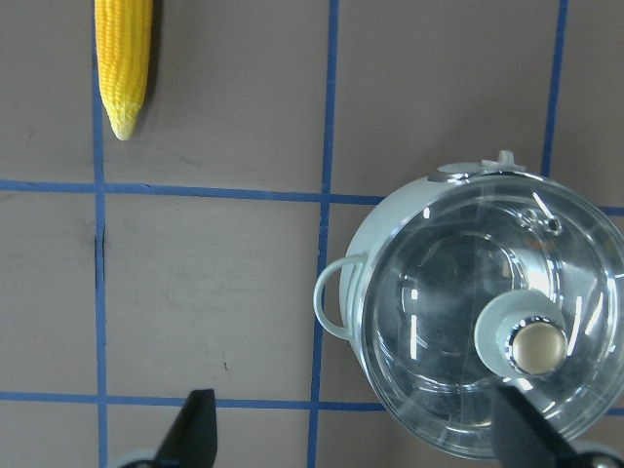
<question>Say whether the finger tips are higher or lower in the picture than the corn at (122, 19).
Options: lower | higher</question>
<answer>lower</answer>
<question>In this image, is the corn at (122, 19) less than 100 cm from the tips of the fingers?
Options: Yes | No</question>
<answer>Yes</answer>
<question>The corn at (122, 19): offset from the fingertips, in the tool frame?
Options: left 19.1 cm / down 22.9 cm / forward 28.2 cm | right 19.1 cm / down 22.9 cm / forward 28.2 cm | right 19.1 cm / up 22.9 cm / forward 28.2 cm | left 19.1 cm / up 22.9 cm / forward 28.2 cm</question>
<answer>left 19.1 cm / up 22.9 cm / forward 28.2 cm</answer>
